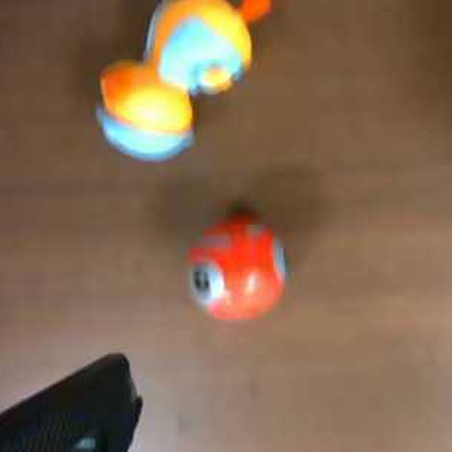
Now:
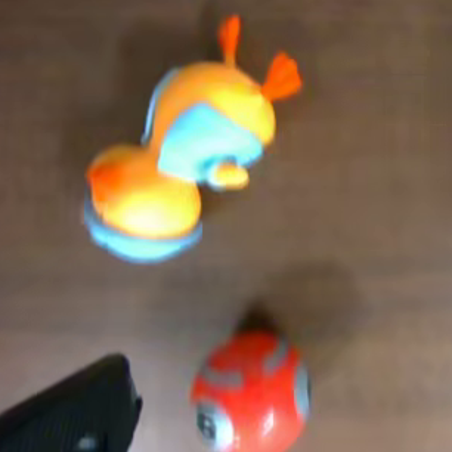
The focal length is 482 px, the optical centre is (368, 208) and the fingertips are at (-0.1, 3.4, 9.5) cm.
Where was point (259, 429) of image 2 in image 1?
[244, 285]
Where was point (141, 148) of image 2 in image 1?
[143, 61]
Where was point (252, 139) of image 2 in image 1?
[234, 48]
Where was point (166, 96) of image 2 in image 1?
[162, 16]
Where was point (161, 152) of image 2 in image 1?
[161, 61]
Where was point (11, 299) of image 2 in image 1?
[32, 203]
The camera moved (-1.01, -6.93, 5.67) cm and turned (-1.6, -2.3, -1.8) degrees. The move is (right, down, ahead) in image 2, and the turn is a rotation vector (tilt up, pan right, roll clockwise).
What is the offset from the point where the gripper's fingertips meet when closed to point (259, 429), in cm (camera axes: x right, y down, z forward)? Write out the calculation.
Match in image 1: (244, 285)
Lens distortion: small
With the camera's turn undone = (244, 285) rotated by (1.6, 2.3, 1.8) degrees = (263, 267)
Parallax in y = 267 - 429 = -162 px
Pixels from centre = 267 - 208 = 59 px
Depth = (focal length × move down - pixels from centre × move ahead) / parallax = (482 × (-6.93) - 59 × 5.67) / (-162) = (-3340.26 - 334.53) / (-162) = -3674.79 / (-162) = 22.7 cm
Right of the camera = (x - centre x) × depth / focal length = (259 - 368) × 22.7 / 482 = -5.1 cm
Down from the camera = (y - centre y) × depth / focal length = (429 - 208) × 22.7 / 482 = 10.4 cm
From the fingertips = (right, down, depth) - fingertips = (-5.1, 10.4, 22.7) - (-0.1, 3.4, 9.5) = (-5.0, 7.0, 13.2) cm
Between the fingers? no
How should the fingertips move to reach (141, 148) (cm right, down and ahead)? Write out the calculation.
Match in image 1: (143, 61)
Lens distortion: small
With the camera's turn undone = (143, 61) rotated by (1.6, 2.3, 1.8) degrees = (169, 42)
Parallax in y = 42 - 148 = -106 px
Pixels from centre = 42 - 208 = -166 px
Depth = (focal length × move down - pixels from centre × move ahead) / parallax = (482 × (-6.93) - (-166) × 5.67) / (-106) = (-3340.26 - (-941.22)) / (-106) = -2399.04 / (-106) = 22.6 cm
Right of the camera ≈ -10.8 cm
Down from the camera ≈ -2.8 cm
From the fingertips = (right, down, depth) - fingertips = (-10.8, -2.8, 22.6) - (-0.1, 3.4, 9.5) = (-10.7, -6.2, 13.1) cm
Between the fingers? no
